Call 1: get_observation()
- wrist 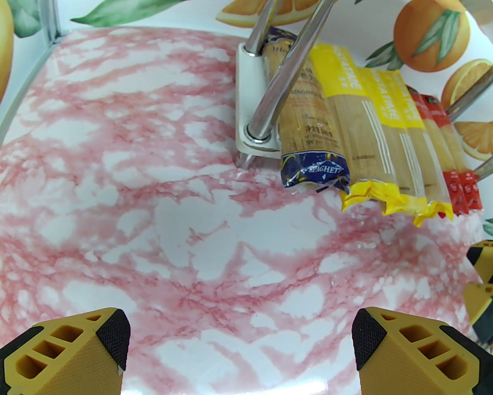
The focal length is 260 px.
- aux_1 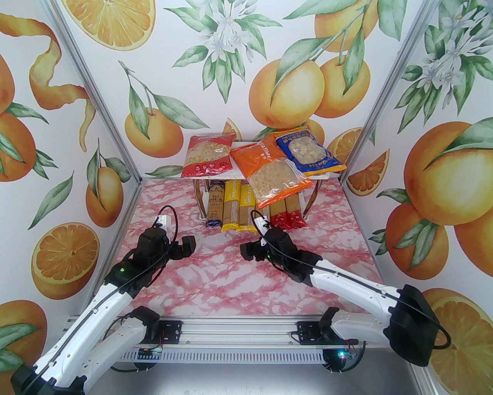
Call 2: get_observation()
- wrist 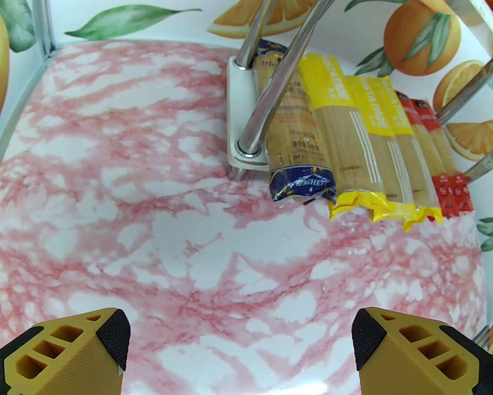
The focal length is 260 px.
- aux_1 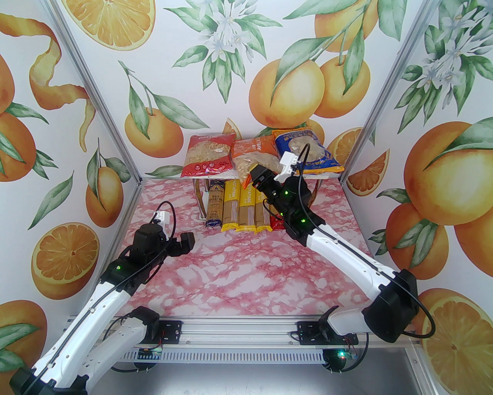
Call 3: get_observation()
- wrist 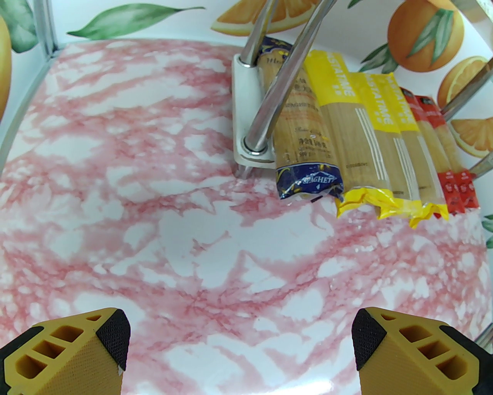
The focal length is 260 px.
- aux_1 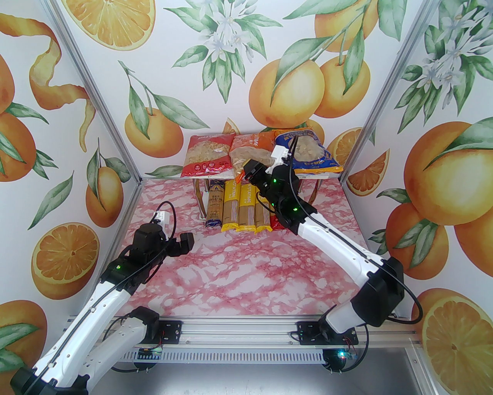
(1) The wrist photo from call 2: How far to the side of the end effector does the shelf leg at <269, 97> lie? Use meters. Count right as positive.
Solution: 0.038
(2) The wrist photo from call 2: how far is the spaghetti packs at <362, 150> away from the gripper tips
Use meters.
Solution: 0.263
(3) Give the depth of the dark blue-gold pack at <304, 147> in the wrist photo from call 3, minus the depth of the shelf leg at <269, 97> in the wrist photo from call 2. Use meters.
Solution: 0.047
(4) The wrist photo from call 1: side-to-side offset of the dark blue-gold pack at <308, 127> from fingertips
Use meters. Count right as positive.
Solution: 0.081
